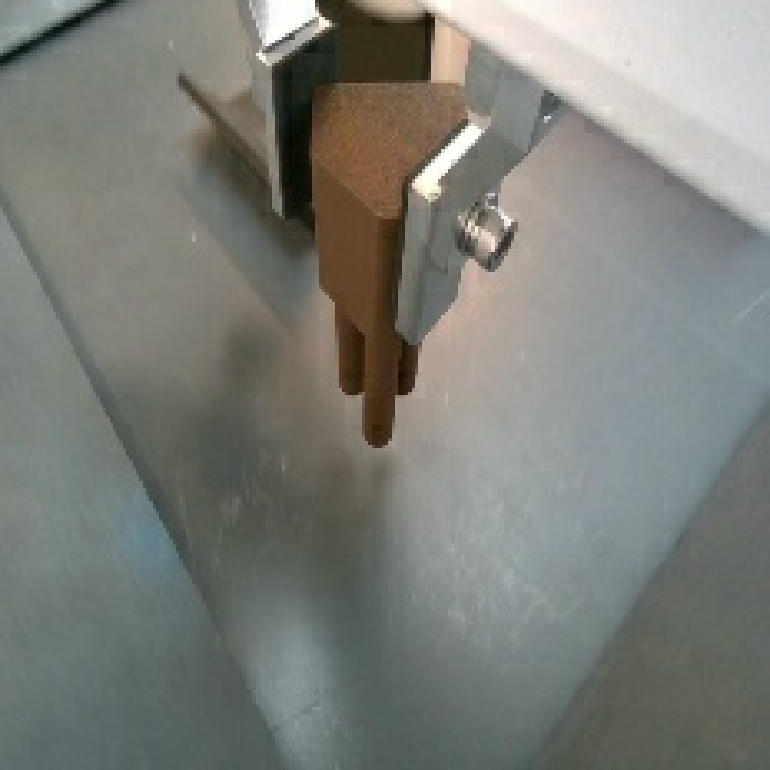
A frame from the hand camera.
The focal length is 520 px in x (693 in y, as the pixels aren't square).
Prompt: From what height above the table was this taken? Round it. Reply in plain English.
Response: It's 9 in up.

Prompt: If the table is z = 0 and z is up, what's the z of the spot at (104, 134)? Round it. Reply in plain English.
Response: Its height is 0 in.

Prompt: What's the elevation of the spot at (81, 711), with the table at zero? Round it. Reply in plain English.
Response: It's 2 in up.

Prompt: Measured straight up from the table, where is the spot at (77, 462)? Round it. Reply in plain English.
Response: Its height is 1 in.

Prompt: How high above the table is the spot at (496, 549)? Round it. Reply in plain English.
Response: It's 0 in up.

